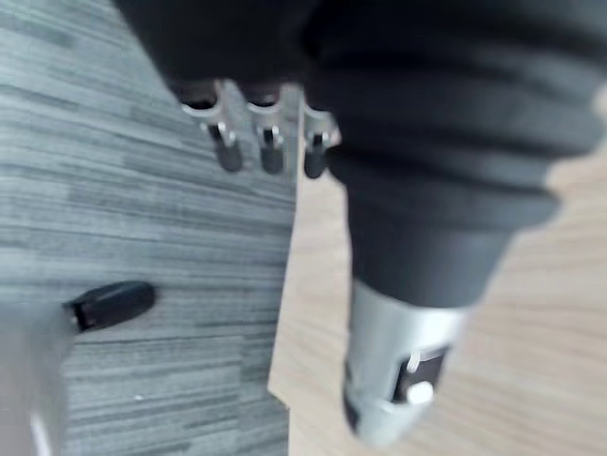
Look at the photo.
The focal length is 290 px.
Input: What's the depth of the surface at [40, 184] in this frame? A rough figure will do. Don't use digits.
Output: Forty-five centimetres
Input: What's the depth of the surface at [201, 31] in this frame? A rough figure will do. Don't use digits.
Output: Six centimetres
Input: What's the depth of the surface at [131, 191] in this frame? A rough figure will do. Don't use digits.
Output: Fifty-one centimetres
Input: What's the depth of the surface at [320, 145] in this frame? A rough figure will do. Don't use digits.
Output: Fourteen centimetres
